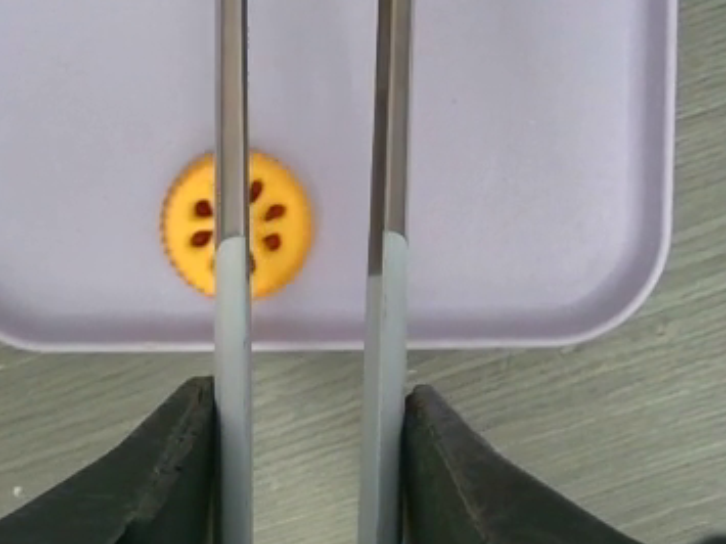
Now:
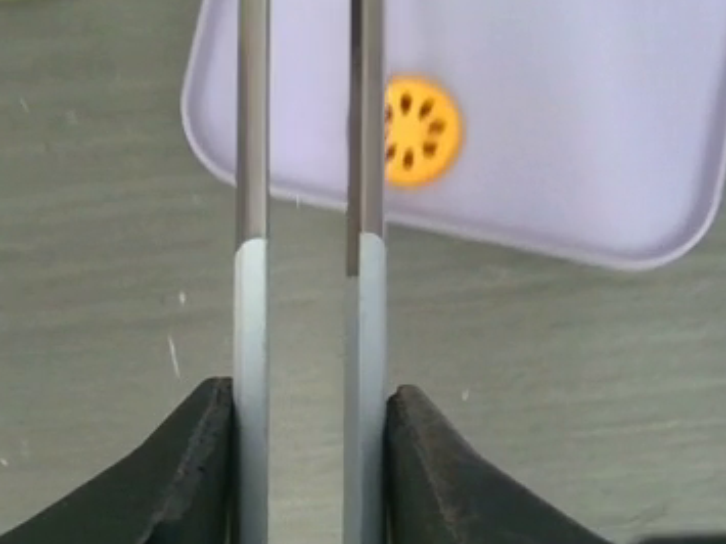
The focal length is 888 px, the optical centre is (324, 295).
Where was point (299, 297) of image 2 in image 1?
hidden
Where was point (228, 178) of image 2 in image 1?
[21, 344]
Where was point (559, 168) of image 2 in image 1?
[451, 223]
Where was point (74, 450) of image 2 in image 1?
out of view
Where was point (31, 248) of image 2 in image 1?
out of view
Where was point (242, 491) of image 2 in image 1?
on the gripper
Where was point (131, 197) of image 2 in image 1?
out of view
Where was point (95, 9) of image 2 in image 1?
out of view
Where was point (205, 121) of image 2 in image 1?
out of view
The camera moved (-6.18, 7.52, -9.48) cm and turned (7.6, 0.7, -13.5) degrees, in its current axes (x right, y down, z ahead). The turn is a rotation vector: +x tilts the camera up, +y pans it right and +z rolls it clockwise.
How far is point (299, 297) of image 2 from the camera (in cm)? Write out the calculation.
Match in image 1: hidden, so can't triangulate
Depth ≈ 37.2 cm
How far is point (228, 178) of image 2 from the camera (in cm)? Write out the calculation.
Match in image 1: (21, 344)
Lens distortion: small
Corrected for the turn = (21, 344) rotated by (-7.6, -0.7, 13.5) degrees = (-12, 388)
Disparity in x = -12 - 228 = -240 px
Pixels from centre = -12 - 324 = -336 px
Depth = (focal length × move right - pixels from centre × move ahead) / disparity = (888 × (-6.18) - (-336) × (-9.48)) / (-240) = (-5487.84 - 3185.28) / (-240) = -8673.12 / (-240) = 36.1 cm
